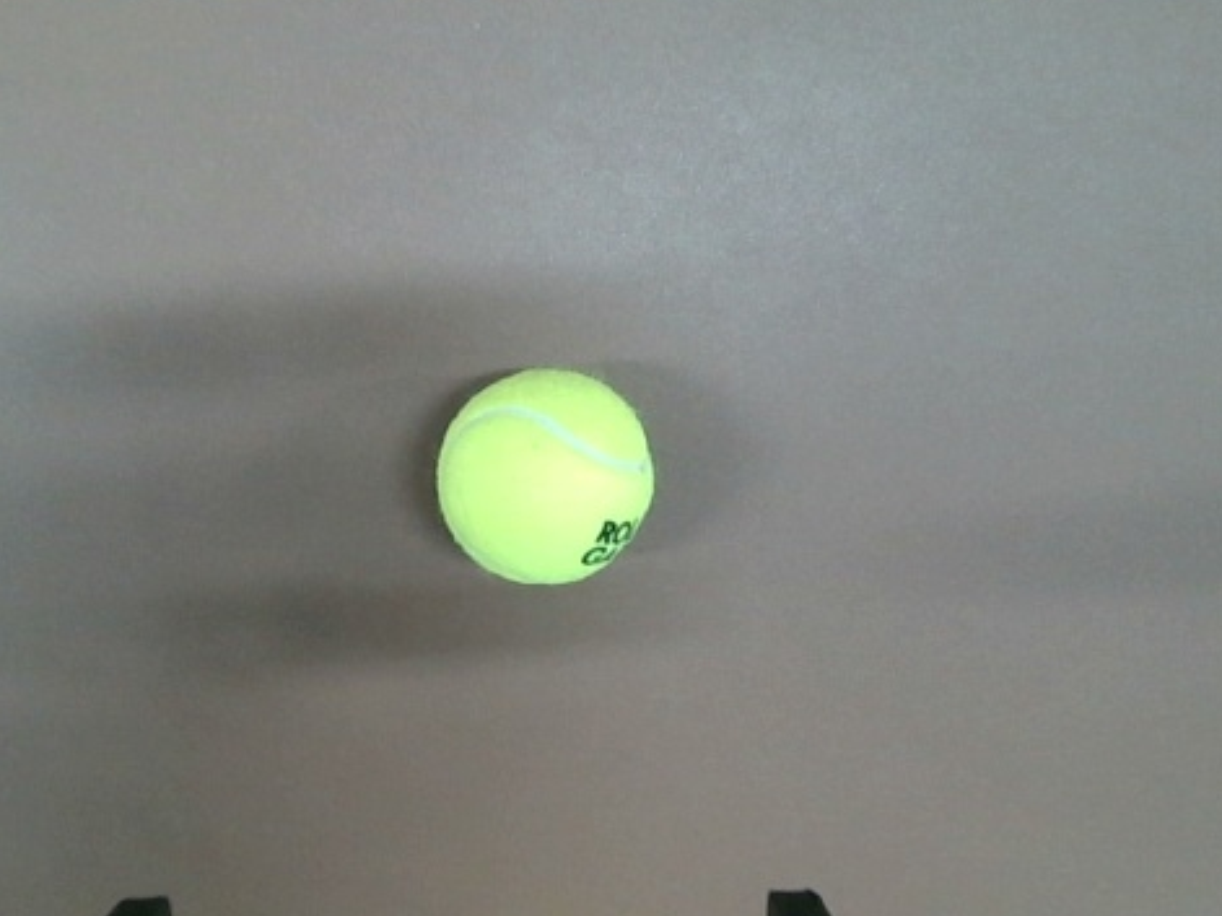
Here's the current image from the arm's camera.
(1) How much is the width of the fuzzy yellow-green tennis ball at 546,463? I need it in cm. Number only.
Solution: 6.6
